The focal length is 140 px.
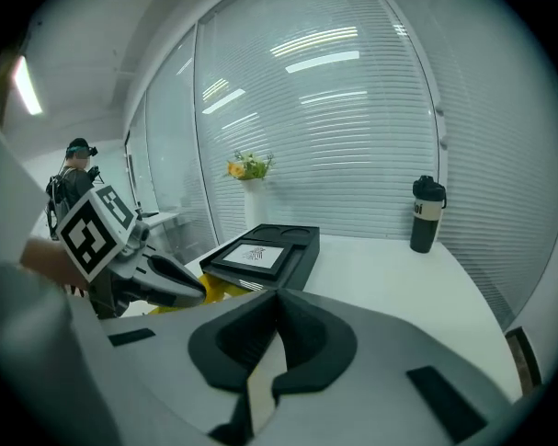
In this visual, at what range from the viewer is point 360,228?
459mm

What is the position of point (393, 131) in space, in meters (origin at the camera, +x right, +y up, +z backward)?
(0.358, 0.285, -0.307)

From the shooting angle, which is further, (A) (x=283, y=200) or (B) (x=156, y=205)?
(B) (x=156, y=205)

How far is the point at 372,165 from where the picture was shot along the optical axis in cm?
37.7

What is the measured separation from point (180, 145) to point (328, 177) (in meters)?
0.992

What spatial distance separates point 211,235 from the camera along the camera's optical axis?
0.908m

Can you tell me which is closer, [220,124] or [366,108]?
[366,108]

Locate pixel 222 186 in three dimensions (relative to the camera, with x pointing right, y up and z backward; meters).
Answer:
(-0.304, 0.198, -0.709)

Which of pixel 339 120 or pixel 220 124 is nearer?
pixel 339 120

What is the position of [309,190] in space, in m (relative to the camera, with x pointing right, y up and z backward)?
(0.115, 0.122, -0.509)

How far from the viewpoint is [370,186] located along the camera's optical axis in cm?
40.3

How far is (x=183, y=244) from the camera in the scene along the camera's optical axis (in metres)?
1.218

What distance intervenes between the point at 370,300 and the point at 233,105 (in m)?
0.855

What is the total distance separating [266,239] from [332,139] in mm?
393

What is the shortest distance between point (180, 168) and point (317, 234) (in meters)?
1.040

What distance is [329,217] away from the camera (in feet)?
1.654

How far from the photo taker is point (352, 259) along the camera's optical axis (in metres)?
0.349

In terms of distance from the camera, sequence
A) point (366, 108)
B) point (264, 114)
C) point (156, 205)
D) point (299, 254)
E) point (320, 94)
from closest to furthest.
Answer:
1. point (299, 254)
2. point (366, 108)
3. point (320, 94)
4. point (264, 114)
5. point (156, 205)

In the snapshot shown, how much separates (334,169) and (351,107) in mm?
223

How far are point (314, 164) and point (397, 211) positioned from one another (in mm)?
332

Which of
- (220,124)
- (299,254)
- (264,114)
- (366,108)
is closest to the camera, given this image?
(299,254)

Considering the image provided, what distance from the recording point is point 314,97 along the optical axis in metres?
0.376

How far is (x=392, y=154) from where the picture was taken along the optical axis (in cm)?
33.6
